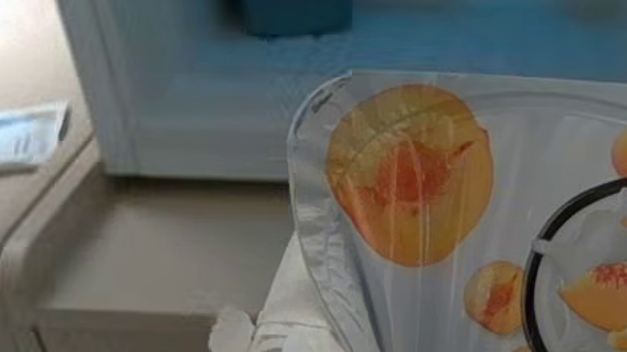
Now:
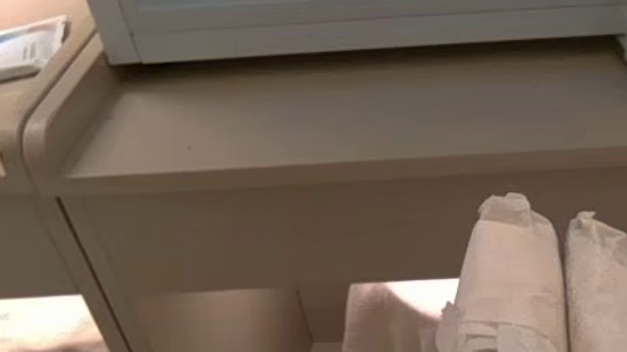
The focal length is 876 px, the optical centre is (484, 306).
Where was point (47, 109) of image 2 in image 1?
[31, 226]
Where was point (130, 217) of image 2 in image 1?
[109, 349]
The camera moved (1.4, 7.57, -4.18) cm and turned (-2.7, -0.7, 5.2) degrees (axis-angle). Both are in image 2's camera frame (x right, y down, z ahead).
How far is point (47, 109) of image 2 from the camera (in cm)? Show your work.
Same point in image 1: (31, 226)
Lens distortion: small
Without the rotation = (31, 226) rotated by (2.7, 0.7, -5.2) degrees = (35, 226)
Parallax in y = 226 - 109 = 117 px
Pixels from centre = 226 - 306 = -80 px
Depth = (focal length * move down - pixels from centre * move ahead) / parallax = (876 * 7.57 - (-80) * (-4.18)) / 117 = (6631.32 - 334.4) / 117 = 6296.92 / 117 = 53.8 cm
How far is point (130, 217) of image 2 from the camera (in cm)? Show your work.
Same point in image 1: (109, 349)
Lens distortion: small
Without the rotation = (109, 349) rotated by (2.7, 0.7, -5.2) degrees = (126, 341)
Parallax in y = 341 - 217 = 124 px
Pixels from centre = 341 - 306 = 35 px
Depth = (focal length * move down - pixels from centre * move ahead) / parallax = (876 * 7.57 - 35 * (-4.18)) / 124 = (6631.32 - (-146.3)) / 124 = 6777.62 / 124 = 54.7 cm
